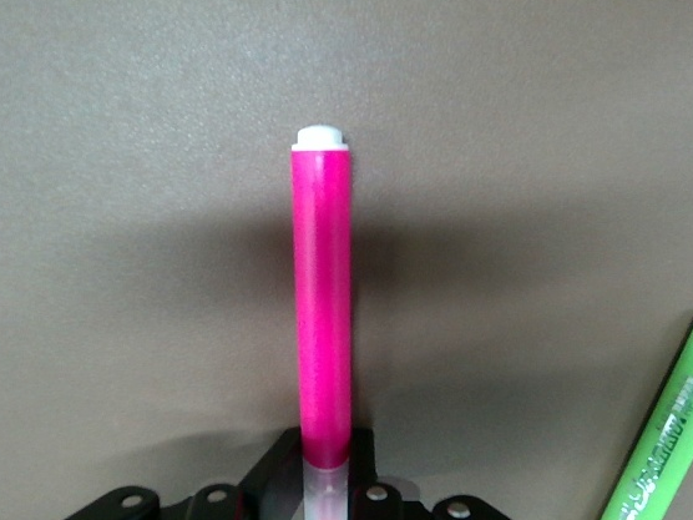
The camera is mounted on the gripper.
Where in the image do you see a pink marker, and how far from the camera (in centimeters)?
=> <323, 296>, 13 centimetres
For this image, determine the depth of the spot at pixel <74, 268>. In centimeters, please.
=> roughly 14 centimetres
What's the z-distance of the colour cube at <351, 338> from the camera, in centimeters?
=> There isn't a colour cube in this view.
